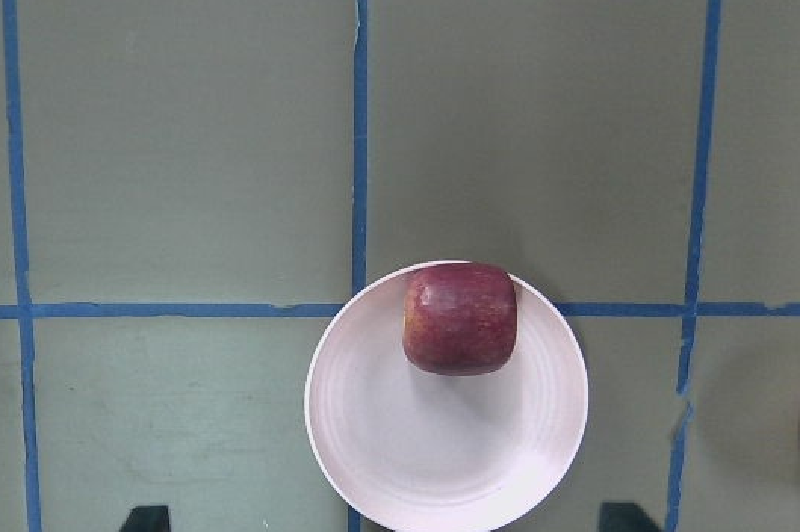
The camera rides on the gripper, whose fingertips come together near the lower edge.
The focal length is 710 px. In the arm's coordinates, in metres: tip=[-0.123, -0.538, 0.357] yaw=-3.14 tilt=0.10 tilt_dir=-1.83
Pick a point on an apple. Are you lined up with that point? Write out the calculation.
Apple: at (458, 303)
Where the gripper would land: (347, 352)
Error right in the picture ≈ 0.068 m
Error up in the picture ≈ 0.036 m
Picture right, in the arm's axes = (cos(yaw), sin(yaw)) = (cos(-3.14), sin(-3.14)) = (-1.000, -0.002)
Picture up, in the arm's axes = (-sin(yaw), cos(yaw)) = (0.002, -1.000)
Move = error right · picture right + error up · picture up = 0.068 · (-1.000, -0.002) + 0.036 · (0.002, -1.000) = (-0.068, -0.036) m
New position = tip + move = (-0.123, -0.538) + (-0.068, -0.036) = (-0.191, -0.574) m
Length of the move = √((-0.068)² + (-0.036)²) = 0.077 m
Lined up (within 0.02 m)? 0.077 ≥ 0.02, so no
